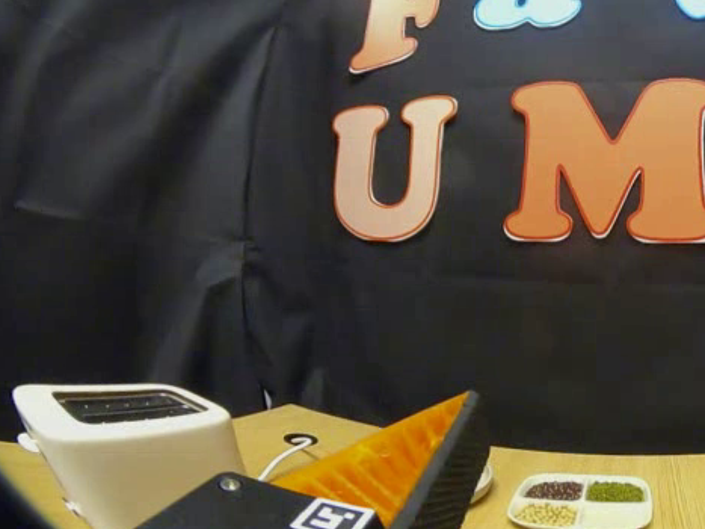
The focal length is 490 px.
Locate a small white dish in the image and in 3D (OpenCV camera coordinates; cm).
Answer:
(581, 505), at (20.0, 30.4, 43.6)

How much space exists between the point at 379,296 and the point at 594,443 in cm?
50.4

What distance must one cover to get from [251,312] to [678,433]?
3.118ft

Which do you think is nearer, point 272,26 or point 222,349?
point 222,349

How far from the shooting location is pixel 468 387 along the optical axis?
85.0cm

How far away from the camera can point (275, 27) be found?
1325 millimetres

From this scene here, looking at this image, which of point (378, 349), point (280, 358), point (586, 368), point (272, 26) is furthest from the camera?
point (272, 26)

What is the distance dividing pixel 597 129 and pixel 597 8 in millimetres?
316

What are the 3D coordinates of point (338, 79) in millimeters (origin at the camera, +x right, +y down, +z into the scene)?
(-64, -485, 1126)

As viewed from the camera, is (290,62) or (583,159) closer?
(583,159)

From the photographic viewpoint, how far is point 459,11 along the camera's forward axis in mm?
940

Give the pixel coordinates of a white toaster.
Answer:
(121, 455)

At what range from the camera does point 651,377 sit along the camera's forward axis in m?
0.644

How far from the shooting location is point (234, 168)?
124.2 cm

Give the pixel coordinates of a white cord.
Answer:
(275, 463)

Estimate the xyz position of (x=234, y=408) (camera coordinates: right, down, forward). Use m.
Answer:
(-0.328, 0.390, 1.154)

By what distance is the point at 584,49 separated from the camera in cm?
75.2

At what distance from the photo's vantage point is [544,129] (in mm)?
774

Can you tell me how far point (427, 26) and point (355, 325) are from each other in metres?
0.747

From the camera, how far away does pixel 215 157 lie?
1210mm
